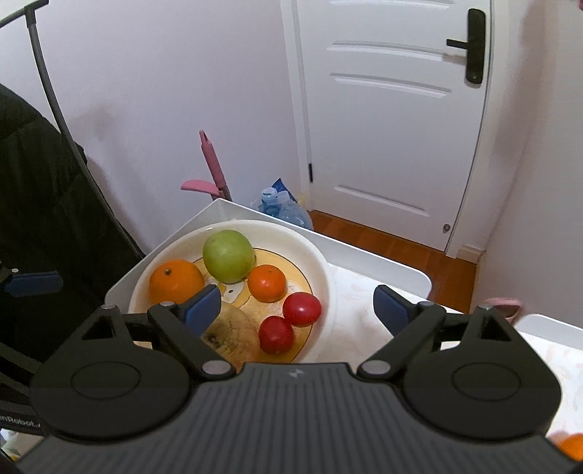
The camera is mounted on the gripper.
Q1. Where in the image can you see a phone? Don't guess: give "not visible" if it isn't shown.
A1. not visible

